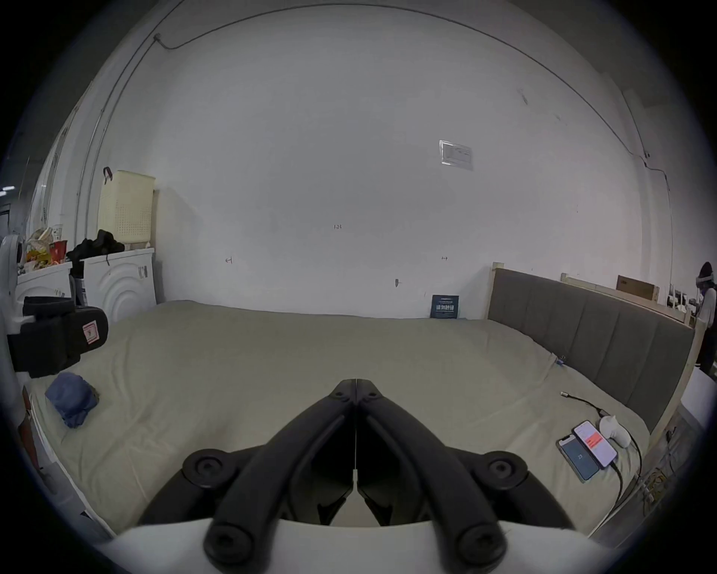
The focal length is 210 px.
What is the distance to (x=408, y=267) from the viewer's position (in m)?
1.137

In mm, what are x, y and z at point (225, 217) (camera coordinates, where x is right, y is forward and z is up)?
(-785, 1049, 411)

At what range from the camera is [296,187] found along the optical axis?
1.037m

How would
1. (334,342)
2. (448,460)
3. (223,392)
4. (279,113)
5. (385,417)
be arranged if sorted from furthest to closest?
(279,113), (334,342), (223,392), (385,417), (448,460)

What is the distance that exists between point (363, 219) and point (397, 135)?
0.547m

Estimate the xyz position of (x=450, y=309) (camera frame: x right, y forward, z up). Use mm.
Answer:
(550, 1190, -132)

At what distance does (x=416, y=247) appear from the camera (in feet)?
3.669

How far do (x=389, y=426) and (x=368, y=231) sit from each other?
1.088 meters

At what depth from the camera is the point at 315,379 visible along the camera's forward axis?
0.535 meters

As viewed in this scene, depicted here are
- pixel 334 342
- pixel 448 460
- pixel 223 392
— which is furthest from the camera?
pixel 334 342

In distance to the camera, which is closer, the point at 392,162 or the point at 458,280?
the point at 392,162

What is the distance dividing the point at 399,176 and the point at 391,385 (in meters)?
1.019

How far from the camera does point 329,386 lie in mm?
515

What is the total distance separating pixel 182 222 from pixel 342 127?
45.98 inches

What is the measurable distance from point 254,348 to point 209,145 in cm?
131.0

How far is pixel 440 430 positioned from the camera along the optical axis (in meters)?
0.367

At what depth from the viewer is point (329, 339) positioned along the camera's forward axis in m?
0.806

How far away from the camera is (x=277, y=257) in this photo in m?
1.105

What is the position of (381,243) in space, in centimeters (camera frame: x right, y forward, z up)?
(12.0, 111.0, 23.5)

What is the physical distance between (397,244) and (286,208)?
24.89 inches

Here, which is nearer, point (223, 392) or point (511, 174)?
point (223, 392)

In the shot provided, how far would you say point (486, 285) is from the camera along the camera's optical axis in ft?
3.801

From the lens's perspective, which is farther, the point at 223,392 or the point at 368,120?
the point at 368,120
